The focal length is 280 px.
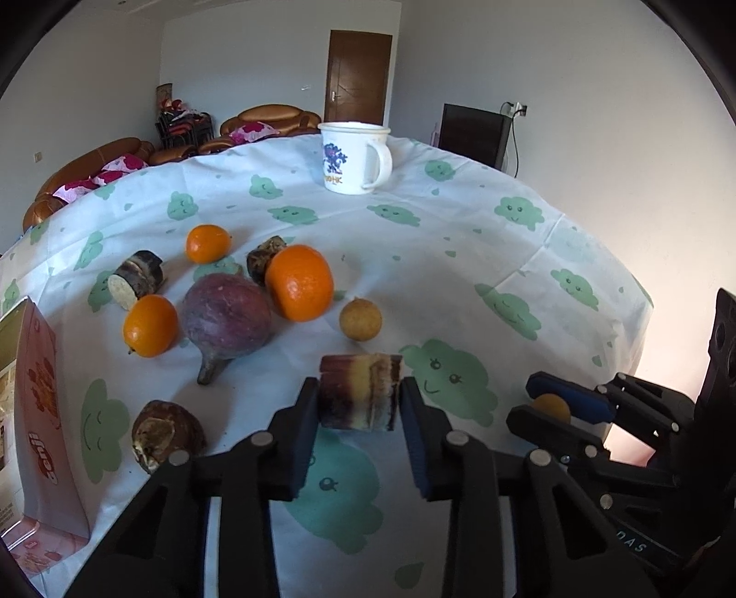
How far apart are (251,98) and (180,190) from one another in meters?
4.070

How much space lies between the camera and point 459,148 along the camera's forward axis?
1.466m

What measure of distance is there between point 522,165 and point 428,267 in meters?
1.421

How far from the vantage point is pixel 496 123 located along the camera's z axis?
105.6 centimetres

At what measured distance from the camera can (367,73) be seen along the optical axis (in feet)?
9.642

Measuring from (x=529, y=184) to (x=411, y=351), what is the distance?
144.7 centimetres

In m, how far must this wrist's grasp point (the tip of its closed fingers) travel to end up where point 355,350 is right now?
0.038

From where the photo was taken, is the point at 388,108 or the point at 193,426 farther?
the point at 388,108

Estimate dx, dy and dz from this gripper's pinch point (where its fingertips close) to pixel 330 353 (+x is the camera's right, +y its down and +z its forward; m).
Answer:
(-0.017, -0.012, 0.032)

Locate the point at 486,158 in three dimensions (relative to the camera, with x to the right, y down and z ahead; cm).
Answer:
(67.3, -83.5, 122.0)

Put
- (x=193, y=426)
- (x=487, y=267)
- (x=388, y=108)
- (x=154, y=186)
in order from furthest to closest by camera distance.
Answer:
(x=388, y=108), (x=154, y=186), (x=487, y=267), (x=193, y=426)

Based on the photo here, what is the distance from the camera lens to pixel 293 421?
0.289 feet

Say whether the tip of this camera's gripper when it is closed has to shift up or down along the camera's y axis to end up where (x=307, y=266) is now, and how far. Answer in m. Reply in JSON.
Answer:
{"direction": "up", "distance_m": 0.062}

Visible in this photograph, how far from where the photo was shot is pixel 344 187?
1.163 feet

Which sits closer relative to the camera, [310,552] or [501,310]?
[310,552]

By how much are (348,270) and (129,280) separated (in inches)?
6.85

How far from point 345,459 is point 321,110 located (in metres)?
4.368

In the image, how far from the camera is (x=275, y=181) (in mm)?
370

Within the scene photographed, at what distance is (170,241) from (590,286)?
1.552 ft

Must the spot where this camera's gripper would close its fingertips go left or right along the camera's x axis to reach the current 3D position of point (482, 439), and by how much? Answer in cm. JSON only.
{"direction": "right", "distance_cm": 6.5}

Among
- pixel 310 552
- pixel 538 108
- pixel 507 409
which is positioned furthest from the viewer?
pixel 538 108

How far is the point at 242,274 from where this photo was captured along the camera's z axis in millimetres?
212

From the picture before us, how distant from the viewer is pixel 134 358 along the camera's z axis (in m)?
0.140

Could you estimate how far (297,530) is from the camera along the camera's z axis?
0.091 meters

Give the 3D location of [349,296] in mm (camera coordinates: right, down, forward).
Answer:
(-8, -13, 200)

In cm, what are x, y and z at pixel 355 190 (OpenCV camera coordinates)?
(-0.6, -16.9, 35.8)

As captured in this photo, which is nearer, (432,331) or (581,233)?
(432,331)
